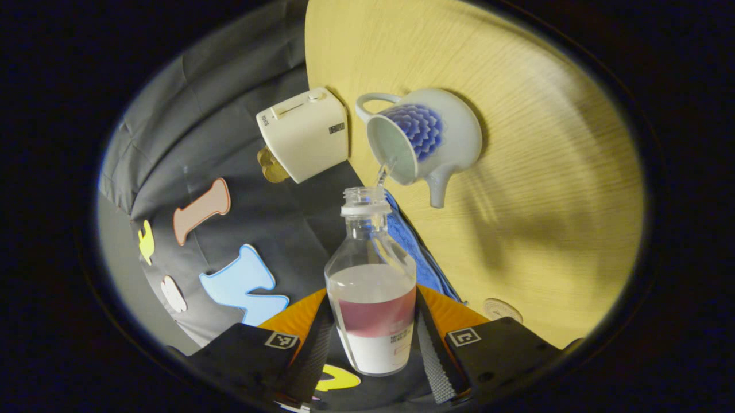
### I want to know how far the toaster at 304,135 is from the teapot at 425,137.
I'd say 26.9 centimetres.

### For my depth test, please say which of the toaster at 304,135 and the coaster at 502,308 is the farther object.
The more distant is the toaster.

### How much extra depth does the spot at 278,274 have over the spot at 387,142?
Approximately 30.8 centimetres.

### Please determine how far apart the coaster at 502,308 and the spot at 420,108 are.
Close to 28.4 centimetres.

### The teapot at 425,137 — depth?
The teapot at 425,137 sits about 8.2 centimetres away.

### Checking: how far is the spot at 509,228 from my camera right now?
Somewhere near 12.0 centimetres.

